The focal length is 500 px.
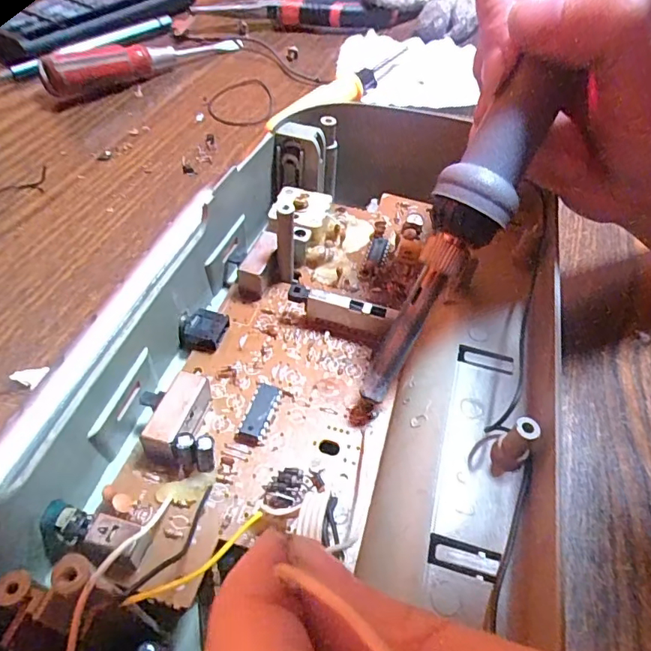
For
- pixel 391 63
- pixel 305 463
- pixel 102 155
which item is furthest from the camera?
pixel 391 63

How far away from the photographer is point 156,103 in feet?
1.03

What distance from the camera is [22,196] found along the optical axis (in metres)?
0.24

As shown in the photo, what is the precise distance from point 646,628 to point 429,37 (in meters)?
0.40

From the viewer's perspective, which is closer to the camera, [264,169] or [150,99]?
[264,169]

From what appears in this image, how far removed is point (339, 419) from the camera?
0.15 meters

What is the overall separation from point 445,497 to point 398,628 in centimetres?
5.8

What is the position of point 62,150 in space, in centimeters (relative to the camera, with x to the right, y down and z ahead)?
(-14.1, -9.4, 27.3)

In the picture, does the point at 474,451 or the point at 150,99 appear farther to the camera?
the point at 150,99

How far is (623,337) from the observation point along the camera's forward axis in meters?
0.21

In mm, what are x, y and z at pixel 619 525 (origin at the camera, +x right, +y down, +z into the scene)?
(97, 66, 161)

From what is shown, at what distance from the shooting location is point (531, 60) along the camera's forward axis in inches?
5.06

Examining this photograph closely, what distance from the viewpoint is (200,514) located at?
0.13m

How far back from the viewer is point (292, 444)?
0.15 meters

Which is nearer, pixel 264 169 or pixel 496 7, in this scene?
pixel 496 7

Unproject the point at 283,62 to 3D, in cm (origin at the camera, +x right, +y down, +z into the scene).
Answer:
(-3.1, -19.1, 36.7)

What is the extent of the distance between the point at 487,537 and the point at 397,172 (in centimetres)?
16.6

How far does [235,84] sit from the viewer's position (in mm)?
335

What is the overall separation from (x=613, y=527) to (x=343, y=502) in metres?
0.10

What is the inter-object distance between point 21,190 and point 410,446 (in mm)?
226

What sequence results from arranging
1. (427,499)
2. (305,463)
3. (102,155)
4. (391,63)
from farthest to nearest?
(391,63), (102,155), (305,463), (427,499)

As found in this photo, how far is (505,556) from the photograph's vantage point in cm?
11.4

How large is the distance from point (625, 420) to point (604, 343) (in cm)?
3.9
